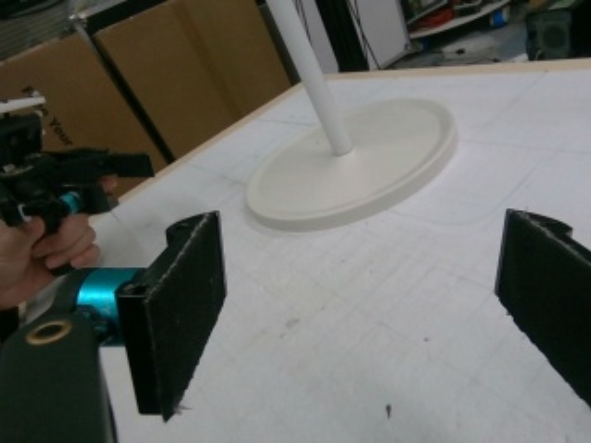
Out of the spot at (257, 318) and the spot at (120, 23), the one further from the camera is the spot at (120, 23).
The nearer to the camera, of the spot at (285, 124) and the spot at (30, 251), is the spot at (30, 251).
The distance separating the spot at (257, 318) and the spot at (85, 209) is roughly 17.1 centimetres.
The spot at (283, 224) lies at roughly 33.1 centimetres from the camera.
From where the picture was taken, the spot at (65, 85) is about 171.7 centimetres away.
